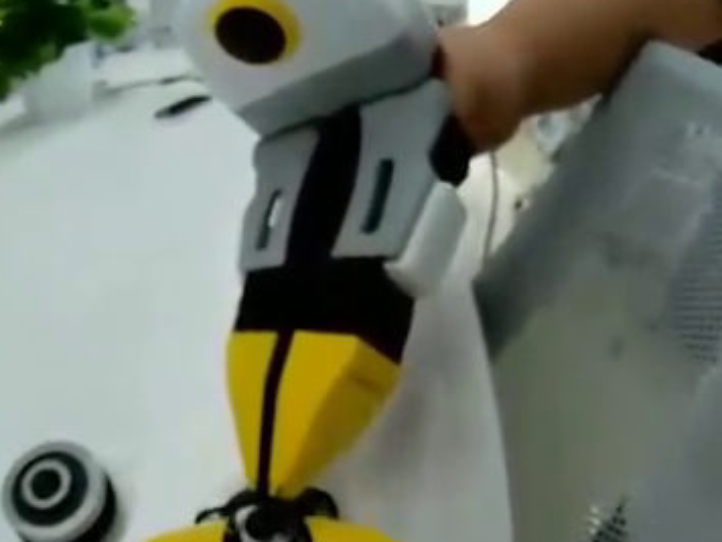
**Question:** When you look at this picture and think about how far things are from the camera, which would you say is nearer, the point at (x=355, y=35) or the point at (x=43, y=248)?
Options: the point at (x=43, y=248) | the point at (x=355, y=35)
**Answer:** the point at (x=355, y=35)

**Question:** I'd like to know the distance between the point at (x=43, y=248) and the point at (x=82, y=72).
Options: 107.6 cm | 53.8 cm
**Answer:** 53.8 cm

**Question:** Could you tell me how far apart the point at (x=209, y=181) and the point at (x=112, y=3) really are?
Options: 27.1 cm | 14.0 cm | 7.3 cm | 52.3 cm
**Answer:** 52.3 cm

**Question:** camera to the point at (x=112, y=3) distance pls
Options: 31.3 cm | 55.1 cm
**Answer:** 55.1 cm

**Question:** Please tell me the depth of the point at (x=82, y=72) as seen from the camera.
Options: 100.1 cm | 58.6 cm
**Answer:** 58.6 cm

